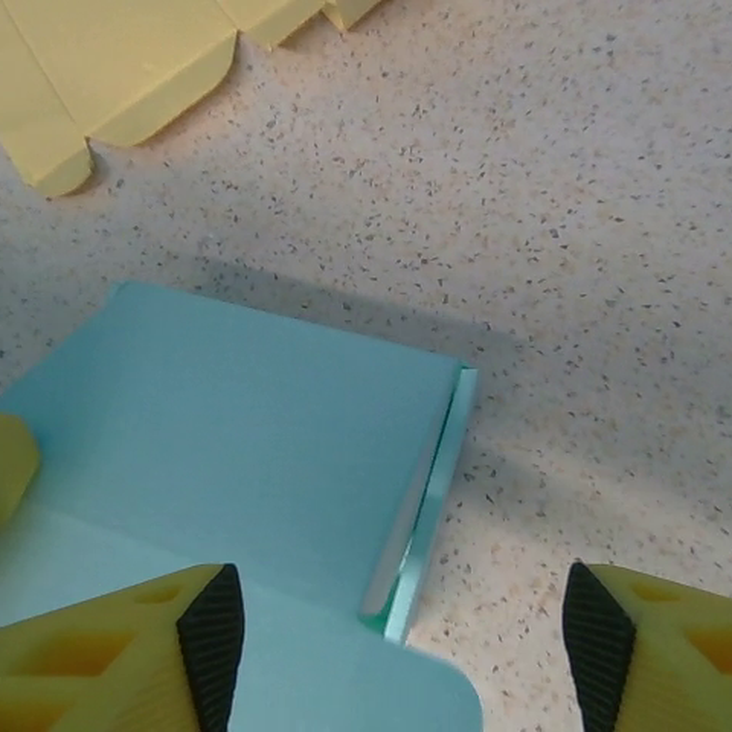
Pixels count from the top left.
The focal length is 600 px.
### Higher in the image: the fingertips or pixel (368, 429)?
pixel (368, 429)

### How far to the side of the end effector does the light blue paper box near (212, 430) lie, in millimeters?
left: 59 millimetres

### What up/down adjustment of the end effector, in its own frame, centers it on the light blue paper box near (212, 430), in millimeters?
down: 27 millimetres

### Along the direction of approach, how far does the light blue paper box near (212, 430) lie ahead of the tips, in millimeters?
91 millimetres

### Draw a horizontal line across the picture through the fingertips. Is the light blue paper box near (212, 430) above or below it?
above

